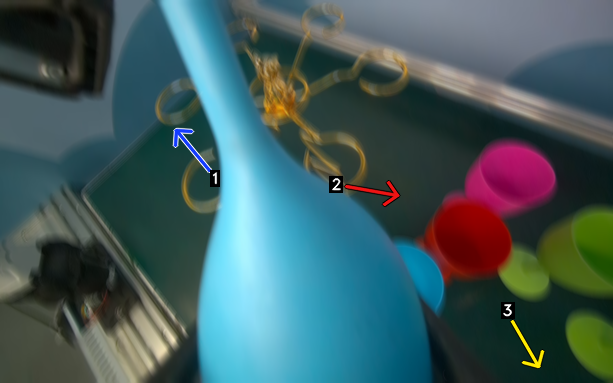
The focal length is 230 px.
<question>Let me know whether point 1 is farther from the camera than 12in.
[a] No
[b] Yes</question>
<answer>b</answer>
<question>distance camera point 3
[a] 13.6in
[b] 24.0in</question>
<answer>a</answer>
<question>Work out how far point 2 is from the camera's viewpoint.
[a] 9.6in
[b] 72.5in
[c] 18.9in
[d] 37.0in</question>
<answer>c</answer>
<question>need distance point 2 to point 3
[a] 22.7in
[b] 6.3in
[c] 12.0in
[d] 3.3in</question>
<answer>c</answer>
